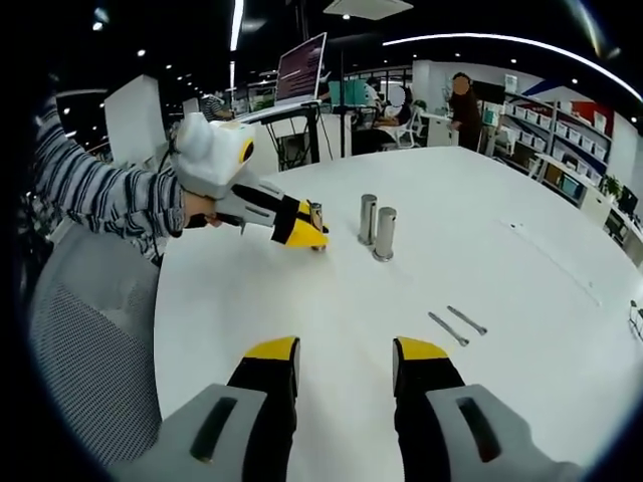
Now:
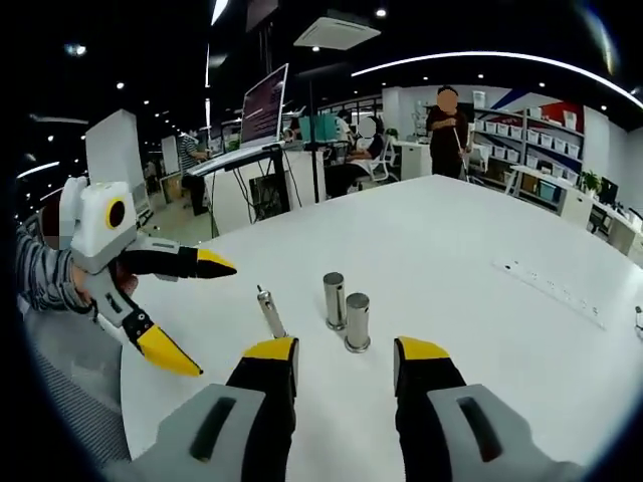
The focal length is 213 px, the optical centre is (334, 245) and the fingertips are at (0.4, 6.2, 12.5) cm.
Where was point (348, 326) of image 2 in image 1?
[376, 240]
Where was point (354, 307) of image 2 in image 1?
[384, 214]
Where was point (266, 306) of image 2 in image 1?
[315, 215]
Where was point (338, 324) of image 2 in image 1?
[367, 240]
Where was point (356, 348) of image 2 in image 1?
[382, 257]
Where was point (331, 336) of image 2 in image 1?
[361, 250]
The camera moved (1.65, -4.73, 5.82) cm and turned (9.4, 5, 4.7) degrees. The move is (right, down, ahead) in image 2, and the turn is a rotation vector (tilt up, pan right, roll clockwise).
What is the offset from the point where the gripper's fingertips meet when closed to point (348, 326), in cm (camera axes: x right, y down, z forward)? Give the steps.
Same point in image 1: (376, 240)
Lens distortion: too large to triangulate
Depth by eye ≈ 18.2 cm
Right of the camera ≈ 1.2 cm
Down from the camera ≈ 7.3 cm
From the fingertips = (right, down, depth) - fingertips = (1.2, 7.3, 18.2) - (0.4, 6.2, 12.5) = (0.8, 1.1, 5.7) cm
Is that point where the fingertips would close? no
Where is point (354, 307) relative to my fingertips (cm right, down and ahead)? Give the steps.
Same point in image 1: (384, 214)
Lens distortion: small
With the camera's turn undone = (384, 214) rotated by (-9.4, -5, -4.7) degrees = (363, 246)
Disparity in y = 246 - 307 = -61 px
Pixels from centre = 246 - 245 = 1 px
Depth = (focal length · move down - pixels from centre · move ahead) / disparity = (213 · (-4.73) - 1 · 5.82) / (-61) = (-1007.49 - 5.82) / (-61) = -1013.31 / (-61) = 16.6 cm
Right of the camera = (x - centre x) · depth / focal length = (354 - 334) · 16.6 / 213 = 1.6 cm
Down from the camera = (y - centre y) · depth / focal length = (307 - 245) · 16.6 / 213 = 4.8 cm
From the fingertips = (right, down, depth) - fingertips = (1.6, 4.8, 16.6) - (0.4, 6.2, 12.5) = (1.2, -1.4, 4.1) cm
Is that point where the fingertips would close? no
